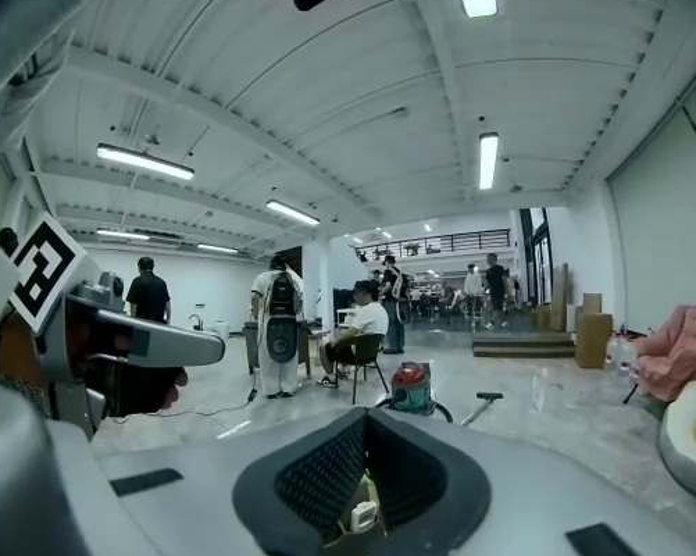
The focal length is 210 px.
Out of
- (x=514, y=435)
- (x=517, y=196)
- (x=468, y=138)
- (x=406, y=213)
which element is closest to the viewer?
(x=514, y=435)

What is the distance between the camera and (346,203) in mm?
3608

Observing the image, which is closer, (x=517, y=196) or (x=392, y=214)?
(x=517, y=196)

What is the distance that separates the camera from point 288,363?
6.723 feet

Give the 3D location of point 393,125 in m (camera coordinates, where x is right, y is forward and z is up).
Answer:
(0.470, 2.056, 1.691)

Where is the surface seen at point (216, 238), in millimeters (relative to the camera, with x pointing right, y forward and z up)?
(-3305, 4886, 1044)

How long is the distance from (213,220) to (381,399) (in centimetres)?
479.3

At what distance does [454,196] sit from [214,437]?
4642 millimetres

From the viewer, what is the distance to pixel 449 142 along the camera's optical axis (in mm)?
2216

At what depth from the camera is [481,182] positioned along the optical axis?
7.957 feet

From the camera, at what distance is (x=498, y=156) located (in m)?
2.259

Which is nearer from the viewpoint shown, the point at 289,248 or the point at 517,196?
the point at 517,196

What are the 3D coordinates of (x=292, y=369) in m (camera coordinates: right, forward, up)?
(-0.602, 2.072, -0.951)

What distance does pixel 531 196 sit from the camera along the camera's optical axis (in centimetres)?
290.2

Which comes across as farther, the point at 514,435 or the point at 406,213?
the point at 406,213

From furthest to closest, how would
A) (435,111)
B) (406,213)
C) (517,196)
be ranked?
1. (406,213)
2. (517,196)
3. (435,111)

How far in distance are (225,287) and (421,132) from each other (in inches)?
240.16

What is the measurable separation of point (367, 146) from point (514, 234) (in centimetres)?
495.3

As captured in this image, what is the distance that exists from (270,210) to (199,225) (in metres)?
1.928

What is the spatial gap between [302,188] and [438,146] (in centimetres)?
213.9

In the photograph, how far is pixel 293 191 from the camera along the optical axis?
3.441m

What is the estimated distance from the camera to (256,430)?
4.374 ft

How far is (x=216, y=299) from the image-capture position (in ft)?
18.340
